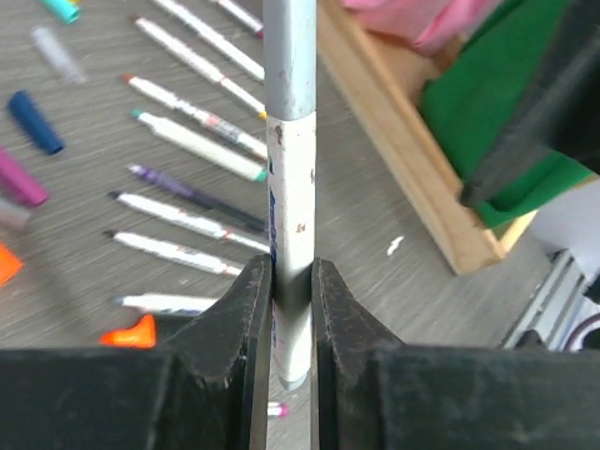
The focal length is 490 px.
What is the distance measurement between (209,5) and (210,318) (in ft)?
1.339

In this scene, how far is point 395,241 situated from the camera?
0.479 meters

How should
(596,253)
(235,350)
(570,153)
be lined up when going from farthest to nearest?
(596,253) > (570,153) > (235,350)

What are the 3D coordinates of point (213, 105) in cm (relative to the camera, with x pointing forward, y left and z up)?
(39.5, 7.1, 9.7)

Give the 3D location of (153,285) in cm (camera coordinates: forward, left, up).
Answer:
(31.0, 9.3, -3.8)

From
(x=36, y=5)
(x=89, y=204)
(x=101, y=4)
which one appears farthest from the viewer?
(x=101, y=4)

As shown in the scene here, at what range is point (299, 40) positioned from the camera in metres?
0.107

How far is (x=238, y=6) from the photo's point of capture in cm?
46.0

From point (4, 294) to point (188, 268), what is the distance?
0.110 metres

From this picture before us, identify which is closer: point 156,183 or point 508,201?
point 156,183

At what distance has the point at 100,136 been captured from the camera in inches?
12.75

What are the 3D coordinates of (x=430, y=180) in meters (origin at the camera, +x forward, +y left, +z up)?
(0.494, -0.132, 0.045)

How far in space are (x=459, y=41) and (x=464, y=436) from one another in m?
0.680

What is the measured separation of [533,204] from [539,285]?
0.231 m

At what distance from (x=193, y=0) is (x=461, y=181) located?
306 millimetres

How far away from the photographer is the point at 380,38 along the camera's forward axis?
0.586 metres

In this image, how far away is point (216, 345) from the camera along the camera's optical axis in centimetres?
8.2

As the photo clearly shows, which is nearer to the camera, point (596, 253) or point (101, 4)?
point (101, 4)

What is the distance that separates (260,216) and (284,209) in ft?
0.845

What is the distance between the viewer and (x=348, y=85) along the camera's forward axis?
0.507 m

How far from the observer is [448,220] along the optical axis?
50.1 centimetres

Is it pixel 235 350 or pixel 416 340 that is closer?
pixel 235 350

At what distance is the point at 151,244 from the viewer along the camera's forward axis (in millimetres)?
311
